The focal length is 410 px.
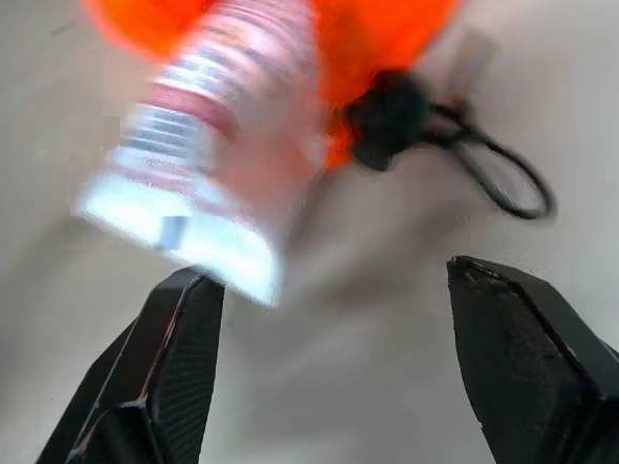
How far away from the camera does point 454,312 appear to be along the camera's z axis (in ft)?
0.305

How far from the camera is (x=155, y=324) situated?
0.067 m

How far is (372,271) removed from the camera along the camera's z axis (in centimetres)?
10.8

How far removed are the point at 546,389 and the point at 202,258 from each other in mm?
64

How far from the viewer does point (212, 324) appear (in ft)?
0.276

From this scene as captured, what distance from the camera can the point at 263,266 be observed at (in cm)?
8.5

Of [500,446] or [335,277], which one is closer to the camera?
[500,446]

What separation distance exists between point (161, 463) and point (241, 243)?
4.1 centimetres

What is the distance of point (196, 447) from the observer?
2.84 inches

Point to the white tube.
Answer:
(215,139)

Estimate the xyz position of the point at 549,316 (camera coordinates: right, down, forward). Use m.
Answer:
(0.039, 0.014, 0.067)

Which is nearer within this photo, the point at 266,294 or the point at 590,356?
the point at 590,356

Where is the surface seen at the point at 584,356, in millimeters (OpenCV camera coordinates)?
(41, 18, 61)

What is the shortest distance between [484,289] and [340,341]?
0.034 meters

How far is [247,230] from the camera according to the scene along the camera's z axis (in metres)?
0.084

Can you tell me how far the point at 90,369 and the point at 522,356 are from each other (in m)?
0.069

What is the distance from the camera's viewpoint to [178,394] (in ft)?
0.213

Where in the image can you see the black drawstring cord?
[460, 155]
